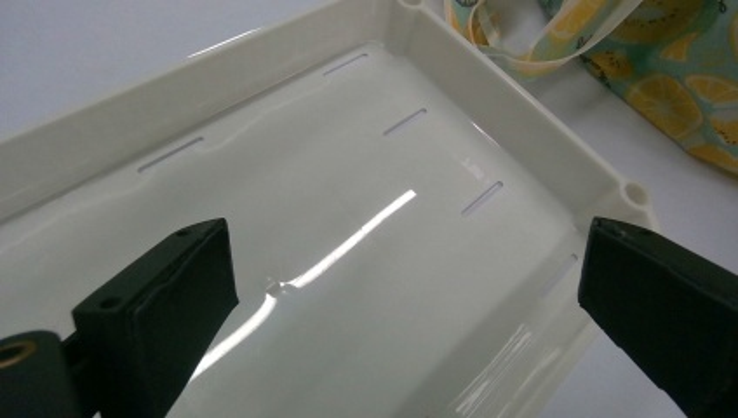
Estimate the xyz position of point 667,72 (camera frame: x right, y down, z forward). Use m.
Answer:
(0.182, -0.083, 0.227)

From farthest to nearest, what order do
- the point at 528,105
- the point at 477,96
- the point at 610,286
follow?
the point at 477,96 → the point at 528,105 → the point at 610,286

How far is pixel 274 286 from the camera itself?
0.576ft

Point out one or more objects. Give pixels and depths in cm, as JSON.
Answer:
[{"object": "white tray", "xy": [486, 93], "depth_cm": 21.5}]

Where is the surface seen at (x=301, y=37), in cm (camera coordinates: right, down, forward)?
(-3.7, -9.6, 21.2)

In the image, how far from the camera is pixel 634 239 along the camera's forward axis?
0.08m

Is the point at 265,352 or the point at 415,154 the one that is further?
the point at 415,154

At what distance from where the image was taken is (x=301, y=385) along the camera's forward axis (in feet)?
0.52

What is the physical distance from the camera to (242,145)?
20.3 centimetres

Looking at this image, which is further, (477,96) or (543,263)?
(477,96)

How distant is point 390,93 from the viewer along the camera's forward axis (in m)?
0.23

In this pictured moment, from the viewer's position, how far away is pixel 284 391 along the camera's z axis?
0.16 metres

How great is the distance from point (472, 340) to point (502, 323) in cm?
1.8

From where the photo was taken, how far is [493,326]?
0.18 metres

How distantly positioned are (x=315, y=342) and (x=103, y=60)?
0.654 feet

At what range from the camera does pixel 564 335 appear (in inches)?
6.91

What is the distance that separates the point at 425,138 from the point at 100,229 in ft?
0.57

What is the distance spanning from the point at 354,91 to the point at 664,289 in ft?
0.63
